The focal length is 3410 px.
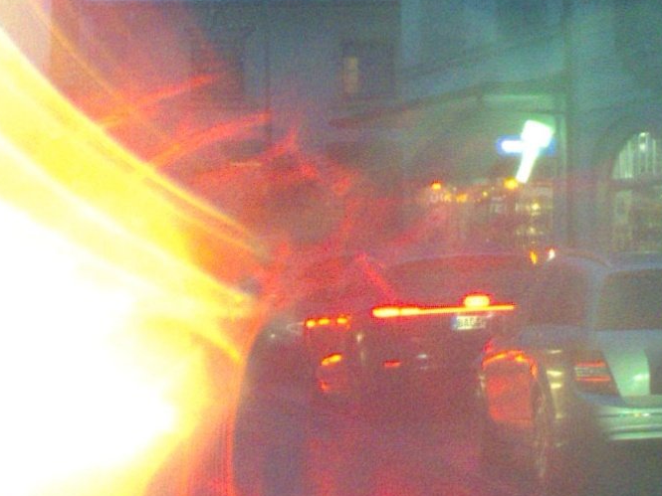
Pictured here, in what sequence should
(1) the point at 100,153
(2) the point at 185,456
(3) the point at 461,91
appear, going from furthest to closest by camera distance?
(1) the point at 100,153 → (3) the point at 461,91 → (2) the point at 185,456

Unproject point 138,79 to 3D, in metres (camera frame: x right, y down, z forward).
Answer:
(-3.92, -3.43, 69.64)

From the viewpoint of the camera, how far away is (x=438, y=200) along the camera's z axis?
5860cm

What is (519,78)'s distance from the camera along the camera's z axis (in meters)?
53.4

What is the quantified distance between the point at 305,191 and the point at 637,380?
1890 inches

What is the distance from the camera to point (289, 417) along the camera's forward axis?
38.0 m

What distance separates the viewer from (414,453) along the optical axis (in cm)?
2879

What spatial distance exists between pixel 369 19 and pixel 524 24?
56.0 feet

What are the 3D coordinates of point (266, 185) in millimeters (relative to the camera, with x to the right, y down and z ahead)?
(-1120, -1063, 58592)

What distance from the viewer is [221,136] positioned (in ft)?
229

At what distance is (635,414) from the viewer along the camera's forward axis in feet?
65.2

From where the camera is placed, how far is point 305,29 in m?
70.0

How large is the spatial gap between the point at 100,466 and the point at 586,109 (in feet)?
42.6

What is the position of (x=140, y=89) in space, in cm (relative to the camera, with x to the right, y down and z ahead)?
(-388, -322, 6963)

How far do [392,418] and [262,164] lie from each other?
2974 centimetres

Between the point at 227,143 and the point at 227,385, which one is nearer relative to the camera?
the point at 227,385

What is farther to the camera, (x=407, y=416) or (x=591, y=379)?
(x=407, y=416)

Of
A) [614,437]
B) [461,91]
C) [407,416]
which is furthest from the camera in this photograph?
[461,91]

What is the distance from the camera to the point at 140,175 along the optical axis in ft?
229

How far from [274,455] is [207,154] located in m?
32.1

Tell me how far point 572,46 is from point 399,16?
1957 centimetres

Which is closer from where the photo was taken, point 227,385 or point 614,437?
point 614,437

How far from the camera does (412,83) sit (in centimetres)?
7031
